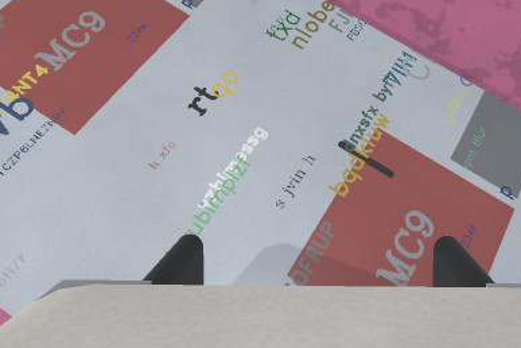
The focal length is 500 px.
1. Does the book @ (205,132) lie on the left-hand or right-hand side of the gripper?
left
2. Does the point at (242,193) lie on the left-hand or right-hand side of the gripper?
left
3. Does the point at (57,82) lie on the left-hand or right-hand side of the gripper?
left
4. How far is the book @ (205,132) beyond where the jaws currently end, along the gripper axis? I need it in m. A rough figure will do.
roughly 0.03 m
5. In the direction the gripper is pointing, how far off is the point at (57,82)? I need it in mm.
roughly 33 mm
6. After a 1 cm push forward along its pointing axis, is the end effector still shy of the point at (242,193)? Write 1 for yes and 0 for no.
1
